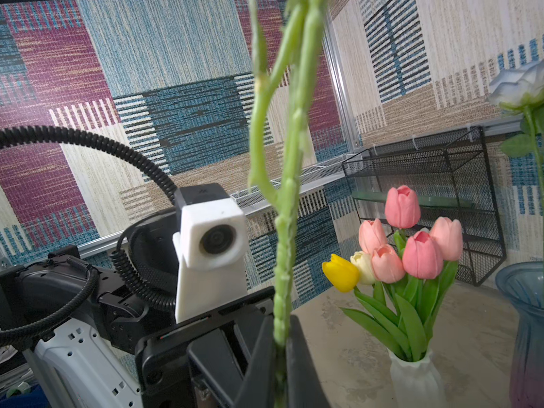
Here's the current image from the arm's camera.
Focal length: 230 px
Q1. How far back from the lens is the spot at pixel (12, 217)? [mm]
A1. That's 556 mm.

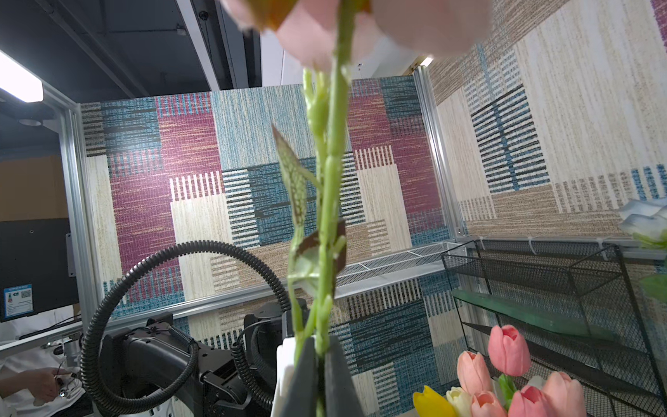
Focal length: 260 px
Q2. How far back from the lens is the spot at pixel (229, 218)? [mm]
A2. That's 717 mm.

